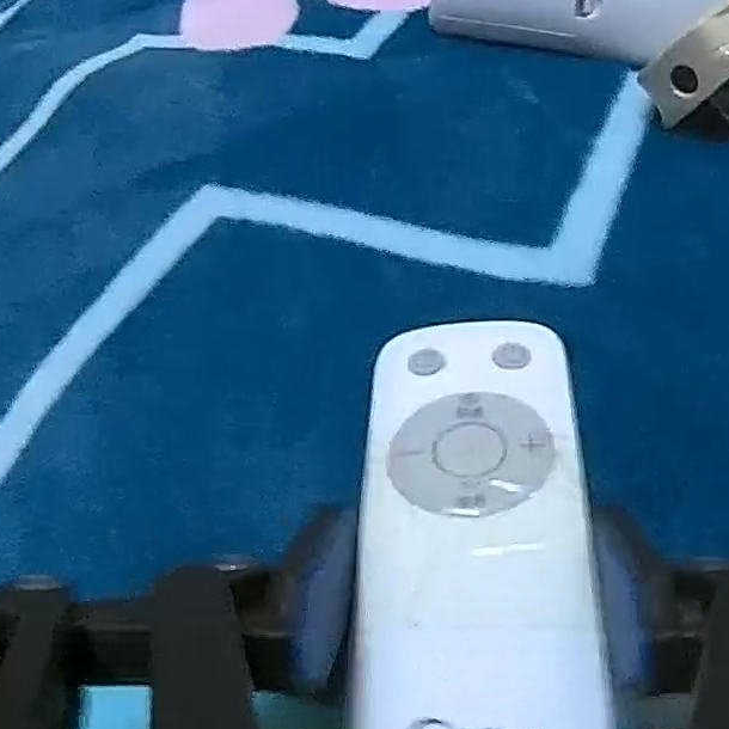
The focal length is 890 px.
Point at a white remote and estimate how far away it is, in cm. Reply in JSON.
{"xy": [482, 665], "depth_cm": 12.0}
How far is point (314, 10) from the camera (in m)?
0.370
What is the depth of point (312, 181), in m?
0.267
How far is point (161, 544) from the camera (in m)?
0.168
